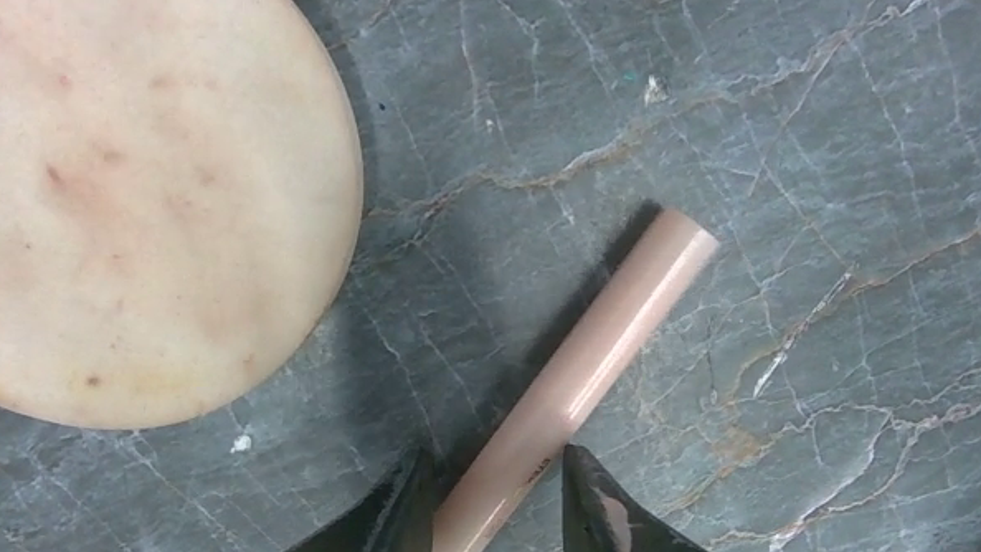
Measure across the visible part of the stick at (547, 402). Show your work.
Real size ≈ 1.2 cm
Edge pixels: (529, 389), (578, 427)
Size in pixels = √((578 − 529)² + (427 − 389)²) = 62 px
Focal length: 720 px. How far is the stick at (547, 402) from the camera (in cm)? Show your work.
Distance from the camera = focal length × real size / size in pixels = 720 × 1.2 / 62 = 13.9 cm
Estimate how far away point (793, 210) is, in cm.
14.3
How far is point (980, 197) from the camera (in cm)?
14.6
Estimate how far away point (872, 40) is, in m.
0.134
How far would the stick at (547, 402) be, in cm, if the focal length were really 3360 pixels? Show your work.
Distance from the camera = focal length × real size / size in pixels = 3360 × 1.2 / 62 = 65.0 cm
